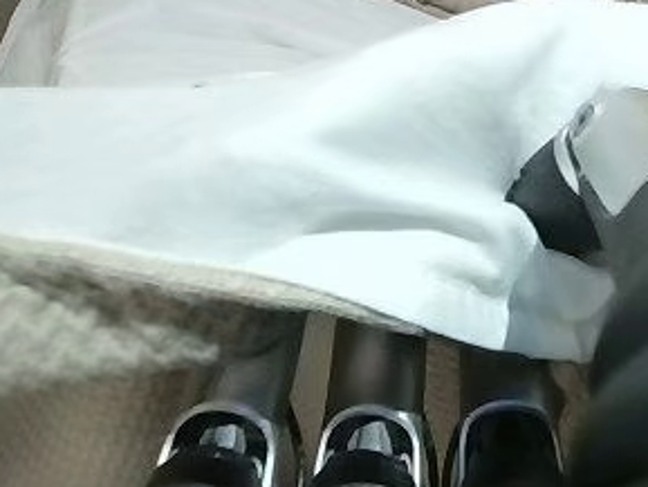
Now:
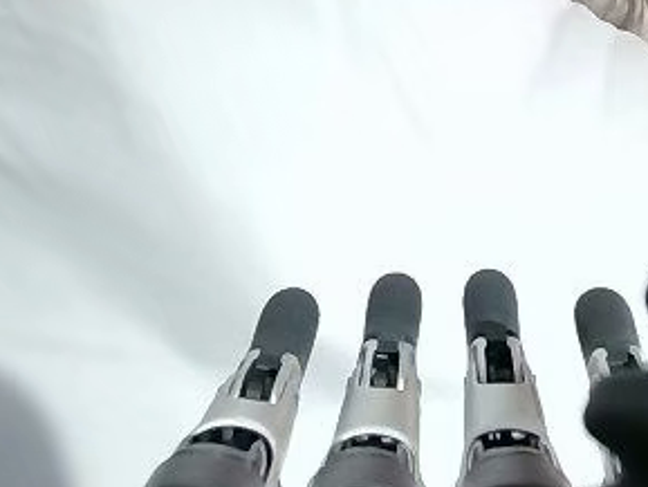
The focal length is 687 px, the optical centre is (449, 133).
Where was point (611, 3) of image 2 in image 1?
hidden
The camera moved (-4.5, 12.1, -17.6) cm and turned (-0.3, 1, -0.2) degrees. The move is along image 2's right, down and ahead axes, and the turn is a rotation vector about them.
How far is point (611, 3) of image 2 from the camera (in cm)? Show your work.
In image 1: hidden, so can't triangulate
Depth ≈ 141.0 cm
